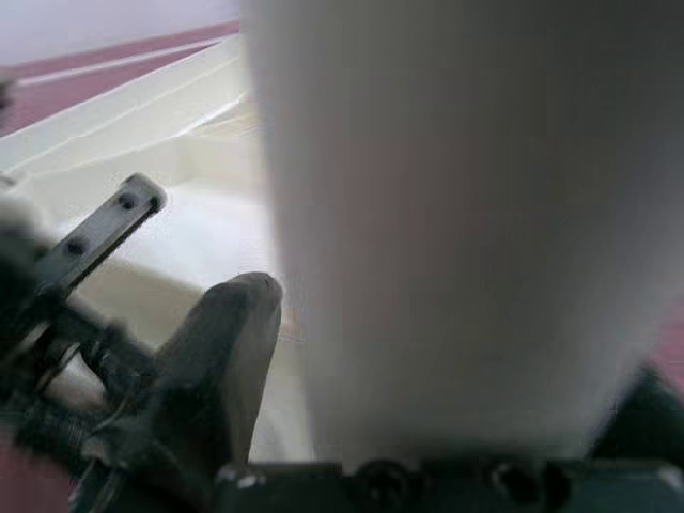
From the camera, how far is pixel [636, 179]? Use centimetres. -> 5.5cm
How distant is pixel [479, 246] from pixel [636, 179]? Use centimetres. -> 2.1cm
What's the depth of pixel [281, 89] in this frame? Use centimetres. -> 6.5cm
I'd like the distance from the camera to pixel [304, 26]. Use centimetres. -> 5.8cm
Depth reading at pixel [521, 336]? Use centimetres. -> 7.0cm
how far is pixel [281, 89] from pixel [313, 144] in real life
Use centimetres. -> 0.9cm
Estimate the camera's range to pixel [313, 144]. Use centimetres. -> 6.8cm
Quick one: depth of pixel [503, 317]? Use centimetres. -> 6.8cm
